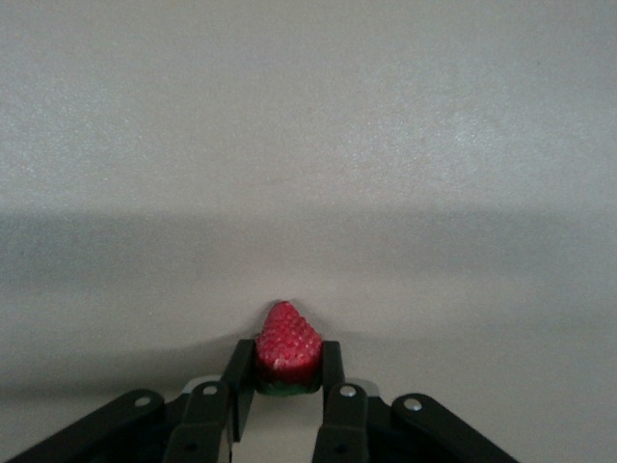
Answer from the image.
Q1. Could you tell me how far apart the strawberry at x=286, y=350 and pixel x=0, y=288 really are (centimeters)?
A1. The Euclidean distance from the strawberry at x=286, y=350 to pixel x=0, y=288 measures 11.6 cm.

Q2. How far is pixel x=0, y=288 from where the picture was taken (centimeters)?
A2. The scene depth at pixel x=0, y=288 is 14.7 cm.

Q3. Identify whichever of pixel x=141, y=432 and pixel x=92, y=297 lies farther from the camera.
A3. Checking pixel x=141, y=432 against pixel x=92, y=297, the farther from the camera turns out to be pixel x=92, y=297.

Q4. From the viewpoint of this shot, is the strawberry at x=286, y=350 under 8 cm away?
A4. no

